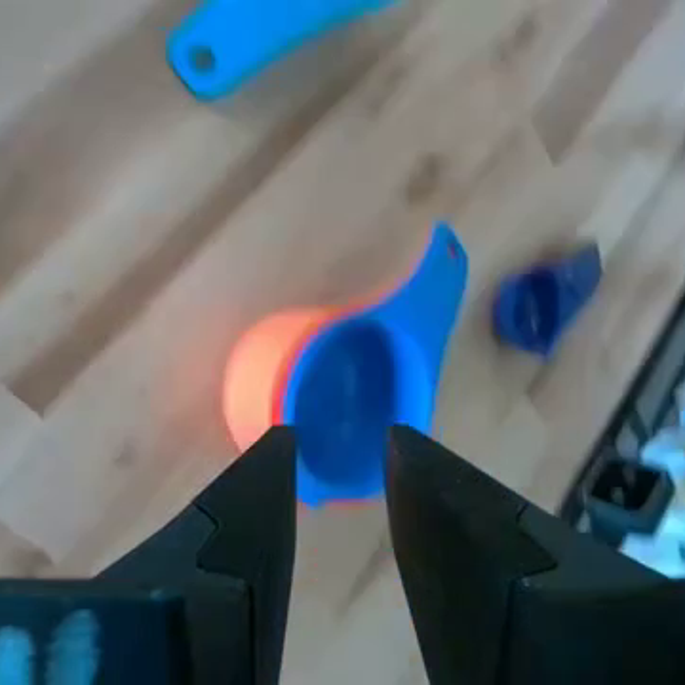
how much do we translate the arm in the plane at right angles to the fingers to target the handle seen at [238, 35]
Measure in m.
Left 0.033 m, up 0.091 m.

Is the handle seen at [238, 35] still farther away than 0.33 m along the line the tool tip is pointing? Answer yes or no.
No.

